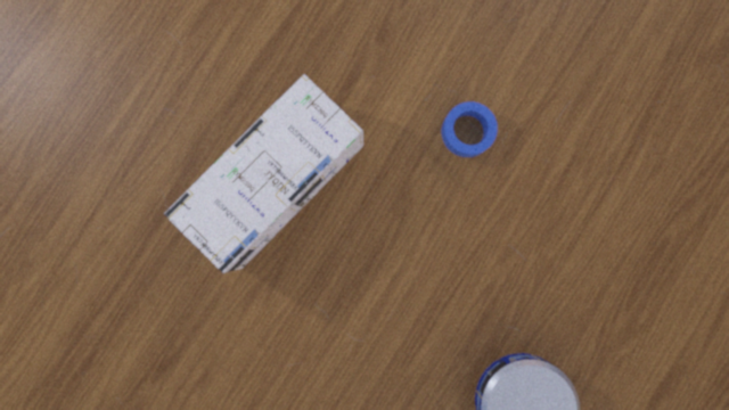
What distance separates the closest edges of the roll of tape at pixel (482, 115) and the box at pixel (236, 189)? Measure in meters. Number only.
0.075

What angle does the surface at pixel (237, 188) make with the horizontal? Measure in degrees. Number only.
0

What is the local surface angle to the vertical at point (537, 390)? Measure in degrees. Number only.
90

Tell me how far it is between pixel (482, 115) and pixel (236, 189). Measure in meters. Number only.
0.230

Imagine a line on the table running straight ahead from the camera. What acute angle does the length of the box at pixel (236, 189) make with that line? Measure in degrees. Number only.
45

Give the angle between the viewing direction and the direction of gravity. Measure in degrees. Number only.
4

